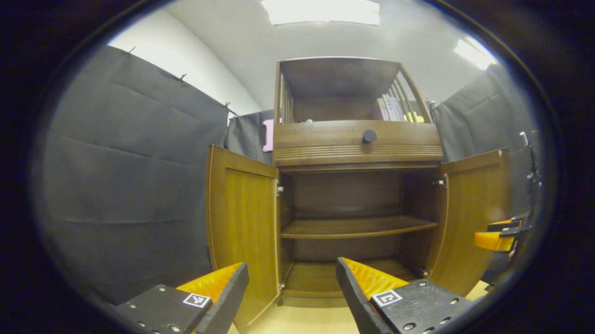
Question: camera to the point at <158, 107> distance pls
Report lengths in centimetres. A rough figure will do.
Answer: Roughly 86 cm.

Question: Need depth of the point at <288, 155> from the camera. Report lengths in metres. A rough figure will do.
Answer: Roughly 0.34 m.

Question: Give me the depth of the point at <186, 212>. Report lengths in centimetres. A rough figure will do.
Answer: Roughly 97 cm.

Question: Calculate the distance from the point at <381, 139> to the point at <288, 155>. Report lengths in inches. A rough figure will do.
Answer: Roughly 8 in.

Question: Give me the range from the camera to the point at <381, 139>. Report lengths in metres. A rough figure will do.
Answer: Roughly 0.32 m.

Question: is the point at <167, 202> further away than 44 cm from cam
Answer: Yes.

